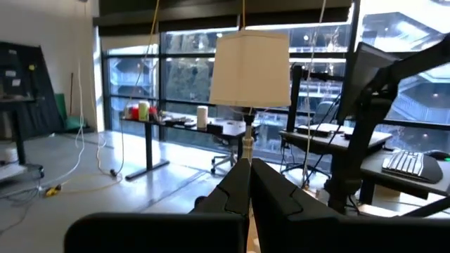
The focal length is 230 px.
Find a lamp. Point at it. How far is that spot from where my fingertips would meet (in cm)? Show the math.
Where the fingertips would meet: pixel (248, 168), depth ~ 11.0 cm
Lamp: pixel (250, 74), depth ~ 61.3 cm
Ahead = object depth - fingertip depth = 61.3 - 11.0 = 50.3 cm
Right of the fingertips ~ 5.3 cm
Down from the fingertips ~ -16.6 cm
Total distance = sqrt(ahead**2 + right**2 + down**2) = sqrt(50.3**2 + 5.3**2 + (-16.6)**2) = 53.2 cm
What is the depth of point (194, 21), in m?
3.90
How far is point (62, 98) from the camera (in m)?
4.55
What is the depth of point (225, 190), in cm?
7.2
